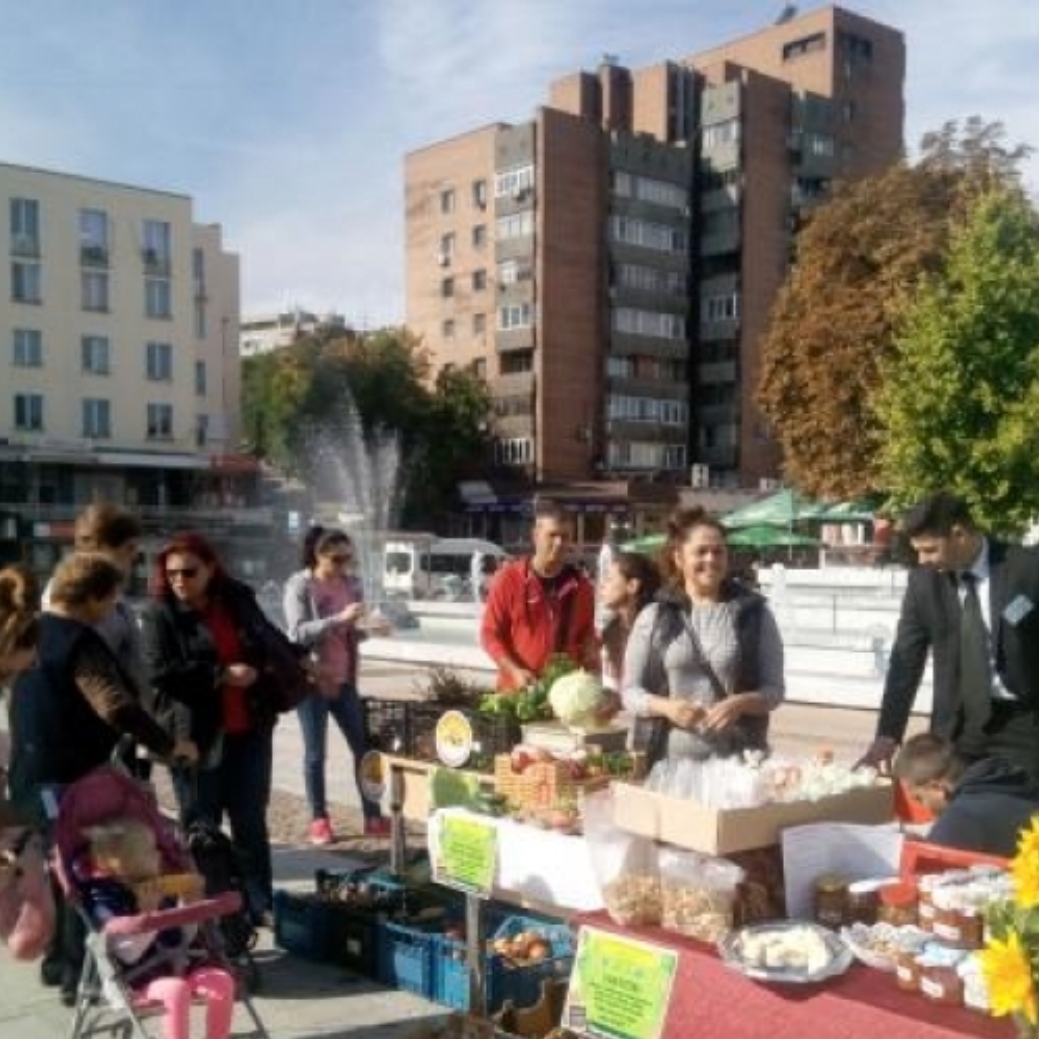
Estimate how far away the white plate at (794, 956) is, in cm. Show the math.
Edges: (720, 952), (851, 953)
Physical span ≈ 29.1 cm
Apparent span = sqrt((851 - 720)^2 + (953 - 952)^2) = 131 px
Focal length ≈ 1290 px
Distance from the camera = focal length * physical span / apparent span = 1290 * 29.1 / 131 = 286.6 cm
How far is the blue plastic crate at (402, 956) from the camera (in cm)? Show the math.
Edges: (380, 921), (434, 1000)
Physical span ≈ 39.0 cm
Apparent span = sqrt((434 - 380)^2 + (1000 - 921)^2) = 96 px
Distance from the camera = focal length * physical span / apparent span = 1290 * 39.0 / 96 = 524.1 cm
